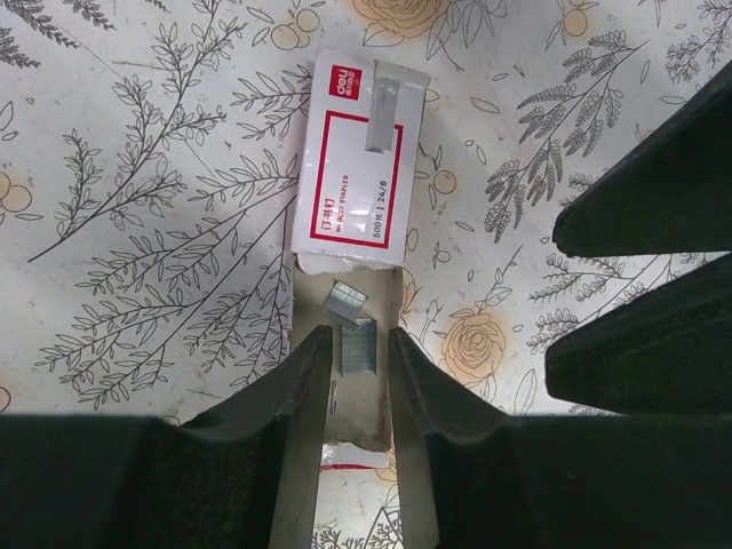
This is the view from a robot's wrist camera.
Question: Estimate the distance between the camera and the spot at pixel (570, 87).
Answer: 18.2 cm

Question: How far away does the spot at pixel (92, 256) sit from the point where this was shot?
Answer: 14.3 cm

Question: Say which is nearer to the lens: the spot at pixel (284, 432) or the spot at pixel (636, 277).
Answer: the spot at pixel (284, 432)

